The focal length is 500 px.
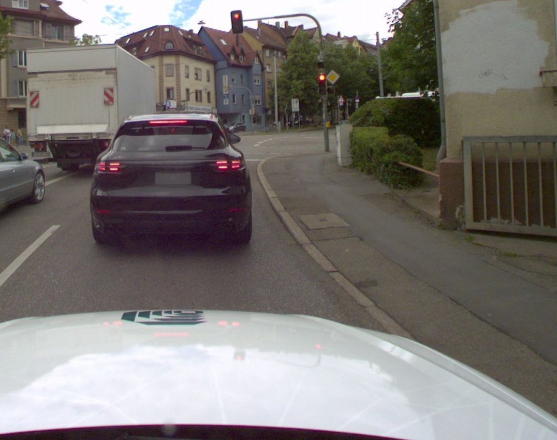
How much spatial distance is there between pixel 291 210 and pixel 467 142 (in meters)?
2.59

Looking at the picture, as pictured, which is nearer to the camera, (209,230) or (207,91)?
(209,230)

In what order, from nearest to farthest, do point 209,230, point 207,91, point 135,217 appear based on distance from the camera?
1. point 135,217
2. point 209,230
3. point 207,91

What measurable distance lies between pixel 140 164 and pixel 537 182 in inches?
178

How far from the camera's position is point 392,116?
1637cm

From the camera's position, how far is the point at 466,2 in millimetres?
6599

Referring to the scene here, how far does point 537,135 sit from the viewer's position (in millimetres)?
6442

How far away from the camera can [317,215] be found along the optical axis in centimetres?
769

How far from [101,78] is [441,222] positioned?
903cm

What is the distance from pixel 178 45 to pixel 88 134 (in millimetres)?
57759

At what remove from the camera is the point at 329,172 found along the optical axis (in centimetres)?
1252

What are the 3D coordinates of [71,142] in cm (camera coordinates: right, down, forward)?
(-545, -192, 1229)

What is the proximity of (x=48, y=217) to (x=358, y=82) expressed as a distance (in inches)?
2642

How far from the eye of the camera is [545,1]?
6.36 m

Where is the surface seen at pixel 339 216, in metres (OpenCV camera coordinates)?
(0.76, -0.08, 7.56)

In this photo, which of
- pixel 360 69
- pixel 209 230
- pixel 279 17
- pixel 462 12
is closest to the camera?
pixel 209 230

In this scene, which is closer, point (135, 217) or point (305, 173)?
point (135, 217)

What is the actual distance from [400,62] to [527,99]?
38.9 feet

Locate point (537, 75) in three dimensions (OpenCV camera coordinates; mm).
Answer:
(2891, -1707, 6512)

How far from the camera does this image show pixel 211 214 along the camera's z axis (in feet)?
18.6

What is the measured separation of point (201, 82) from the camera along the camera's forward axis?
7174 cm

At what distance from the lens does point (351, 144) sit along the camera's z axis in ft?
42.5

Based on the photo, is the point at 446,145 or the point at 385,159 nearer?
the point at 446,145
